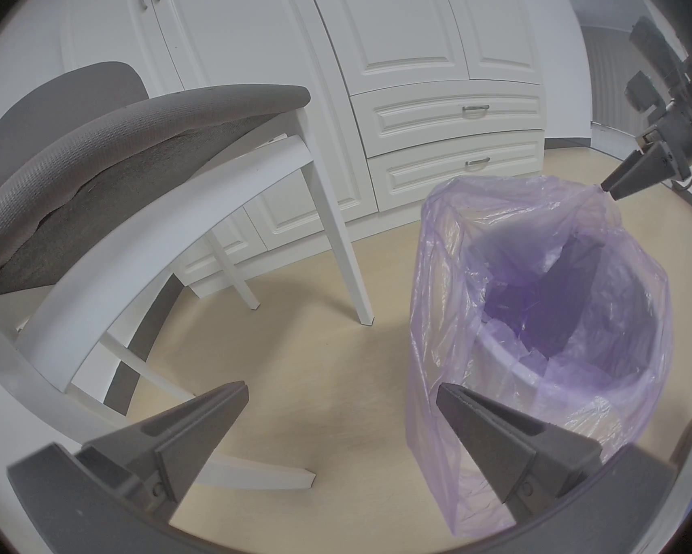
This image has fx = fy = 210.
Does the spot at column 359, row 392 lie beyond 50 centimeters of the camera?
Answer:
no
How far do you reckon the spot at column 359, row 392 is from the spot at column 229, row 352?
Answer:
38.0 centimeters
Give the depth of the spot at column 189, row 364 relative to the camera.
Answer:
51.0 centimeters
